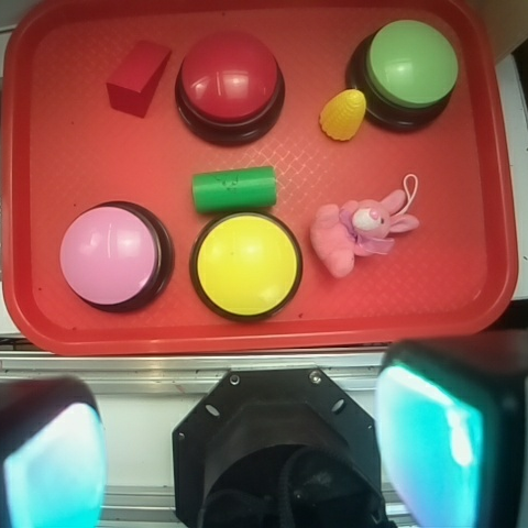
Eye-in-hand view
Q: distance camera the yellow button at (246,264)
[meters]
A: Around 0.266 meters.
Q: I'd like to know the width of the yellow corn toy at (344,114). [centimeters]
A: My estimate is 4.2 centimeters.
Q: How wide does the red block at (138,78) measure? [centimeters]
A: 3.4 centimeters or so.
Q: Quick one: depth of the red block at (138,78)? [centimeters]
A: Roughly 28.6 centimeters from the viewpoint.
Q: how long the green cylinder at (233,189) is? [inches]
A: Best guess, 2.5 inches.
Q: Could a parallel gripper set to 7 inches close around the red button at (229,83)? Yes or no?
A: Yes
